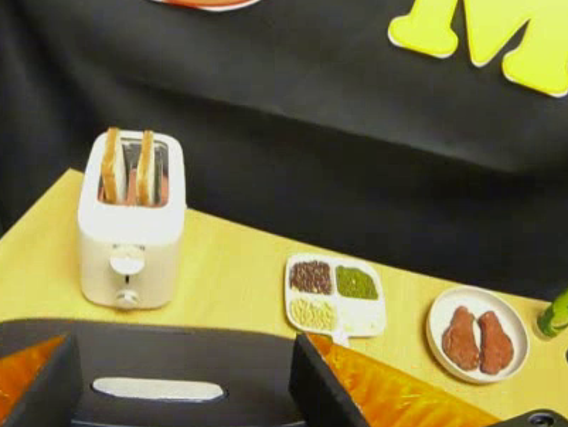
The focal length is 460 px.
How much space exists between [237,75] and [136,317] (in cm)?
42.2

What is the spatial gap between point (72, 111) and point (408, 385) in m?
0.759

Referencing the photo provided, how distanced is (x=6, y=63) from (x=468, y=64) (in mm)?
779

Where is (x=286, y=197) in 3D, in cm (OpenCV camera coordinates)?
(0.5, -3.1, 79.7)

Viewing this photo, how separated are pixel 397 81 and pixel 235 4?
0.277 metres

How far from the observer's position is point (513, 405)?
1.784 feet

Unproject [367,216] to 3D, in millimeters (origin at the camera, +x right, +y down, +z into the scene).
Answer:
(153, 8, 816)

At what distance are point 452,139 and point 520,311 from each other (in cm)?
35.8

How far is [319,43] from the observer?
0.620 metres

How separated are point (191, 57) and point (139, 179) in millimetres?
273

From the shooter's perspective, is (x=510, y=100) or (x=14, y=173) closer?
(x=510, y=100)

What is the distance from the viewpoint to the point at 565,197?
0.739 m

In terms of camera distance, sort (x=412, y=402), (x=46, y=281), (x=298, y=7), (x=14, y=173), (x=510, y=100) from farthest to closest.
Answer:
(x=14, y=173), (x=510, y=100), (x=298, y=7), (x=46, y=281), (x=412, y=402)

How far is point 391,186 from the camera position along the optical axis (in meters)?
0.770

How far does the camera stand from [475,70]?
0.628 metres

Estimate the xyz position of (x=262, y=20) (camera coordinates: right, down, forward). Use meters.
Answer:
(-0.023, -0.315, 0.600)

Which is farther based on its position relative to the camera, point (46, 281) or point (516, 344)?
point (516, 344)

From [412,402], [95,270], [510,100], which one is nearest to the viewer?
[412,402]

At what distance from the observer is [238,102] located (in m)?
0.680

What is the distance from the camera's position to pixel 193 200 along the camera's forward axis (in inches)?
31.79

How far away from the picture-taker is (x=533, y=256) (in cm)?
82.9

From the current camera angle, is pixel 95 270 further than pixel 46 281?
No

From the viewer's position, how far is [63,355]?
126 millimetres
